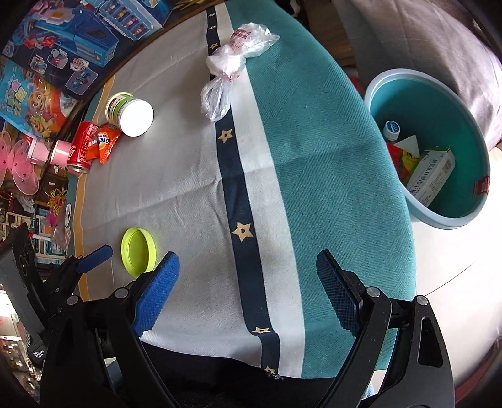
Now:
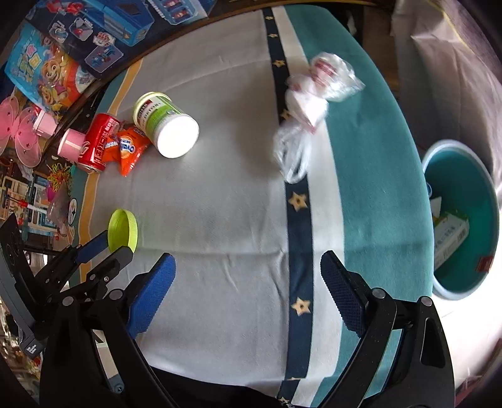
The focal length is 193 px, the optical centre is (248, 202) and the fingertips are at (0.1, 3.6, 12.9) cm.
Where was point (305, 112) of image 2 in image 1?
[219, 66]
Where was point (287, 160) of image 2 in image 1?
[211, 106]
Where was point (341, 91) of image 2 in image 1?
[256, 46]
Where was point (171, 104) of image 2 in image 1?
[131, 97]
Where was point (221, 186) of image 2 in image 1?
[169, 145]
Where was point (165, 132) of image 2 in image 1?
[125, 114]
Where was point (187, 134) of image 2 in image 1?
[145, 115]
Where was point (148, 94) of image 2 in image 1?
[114, 95]
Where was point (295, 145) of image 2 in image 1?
[216, 93]
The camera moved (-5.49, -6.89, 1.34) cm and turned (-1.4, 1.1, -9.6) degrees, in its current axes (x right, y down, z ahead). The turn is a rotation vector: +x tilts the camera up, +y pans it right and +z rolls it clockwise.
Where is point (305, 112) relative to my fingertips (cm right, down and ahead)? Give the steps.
In image 1: (219, 66)
Lens distortion: too large to triangulate
Depth by eye: about 14.1 cm
Right of the camera: about 4.7 cm
Down from the camera: about -7.4 cm
From the fingertips = (right, down, depth) - fingertips = (4.7, -7.4, 14.1) - (0.1, 3.6, 12.9) = (4.6, -11.0, 1.2) cm
If I closed now, would that point be between the fingertips? no
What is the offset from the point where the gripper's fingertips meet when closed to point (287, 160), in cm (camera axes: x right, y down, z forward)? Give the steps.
In image 1: (211, 106)
Lens distortion: too large to triangulate
Depth by eye: about 15.5 cm
Right of the camera: about 3.3 cm
Down from the camera: about -3.5 cm
From the fingertips = (right, down, depth) - fingertips = (3.3, -3.5, 15.5) - (0.1, 3.6, 12.9) = (3.2, -7.1, 2.6) cm
If I closed now, would that point be between the fingertips? no
